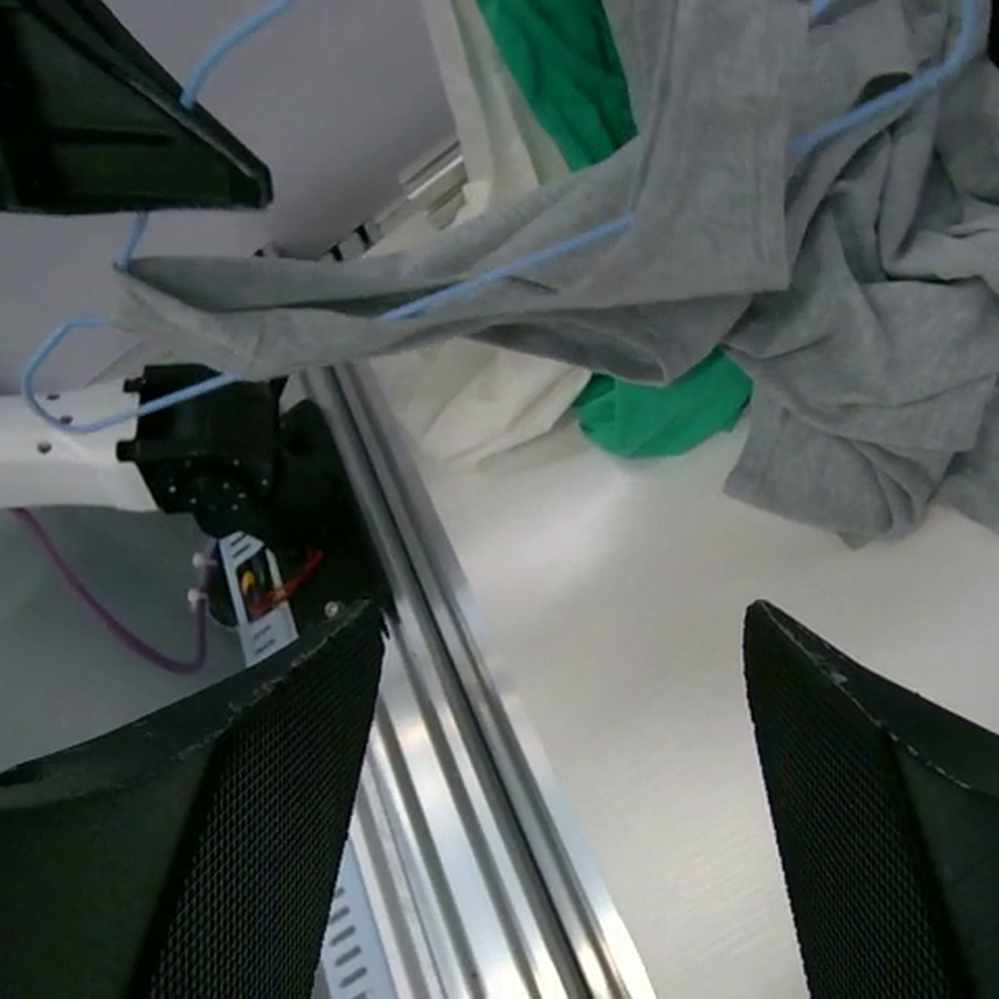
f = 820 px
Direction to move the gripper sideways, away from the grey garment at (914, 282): left.
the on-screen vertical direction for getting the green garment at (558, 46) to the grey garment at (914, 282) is down
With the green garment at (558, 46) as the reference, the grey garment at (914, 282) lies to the right in the picture.
